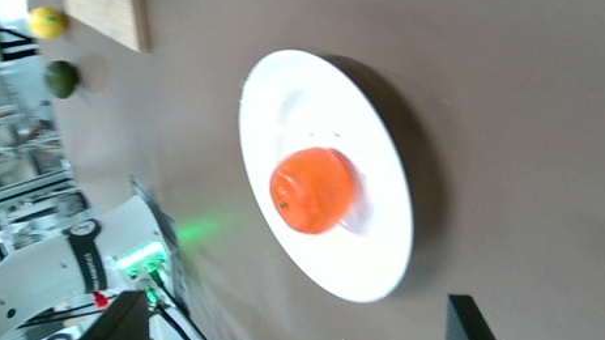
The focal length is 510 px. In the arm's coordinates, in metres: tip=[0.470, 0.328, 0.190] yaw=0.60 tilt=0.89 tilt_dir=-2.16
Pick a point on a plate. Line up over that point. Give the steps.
Plate: pixel (374, 256)
Where the gripper would land: (569, 135)
Offset right in the image ≈ -0.119 m
Offset up in the image ≈ -0.138 m
Image right, in the arm's axes = (cos(yaw), sin(yaw)) = (cos(0.60), sin(0.60)) = (0.825, 0.565)
Image up, in the arm's axes = (-sin(yaw), cos(yaw)) = (-0.565, 0.825)
Move = offset right * image right + offset up * image up = -0.119 * (0.825, 0.565) + (-0.138) * (-0.565, 0.825) = (-0.020, -0.181) m
New position = tip + move = (0.470, 0.328) + (-0.020, -0.181) = (0.450, 0.147) m
Distance to move = sqrt((-0.020)^2 + (-0.181)^2) = 0.182 m
Lined up to begin with (within 0.02 m)? 0.182 >= 0.02, so no
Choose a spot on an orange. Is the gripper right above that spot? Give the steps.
Orange: pixel (310, 188)
Where the gripper would land: (569, 135)
Offset right in the image ≈ -0.163 m
Offset up in the image ≈ -0.084 m
Image right, in the arm's axes = (cos(yaw), sin(yaw)) = (cos(0.60), sin(0.60)) = (0.825, 0.565)
Image up, in the arm's axes = (-sin(yaw), cos(yaw)) = (-0.565, 0.825)
Move = offset right * image right + offset up * image up = -0.163 * (0.825, 0.565) + (-0.084) * (-0.565, 0.825) = (-0.087, -0.161) m
New position = tip + move = (0.470, 0.328) + (-0.087, -0.161) = (0.383, 0.167) m
Distance to move = sqrt((-0.087)^2 + (-0.161)^2) = 0.183 m
Lined up (within 0.02 m)? 0.183 >= 0.02, so no
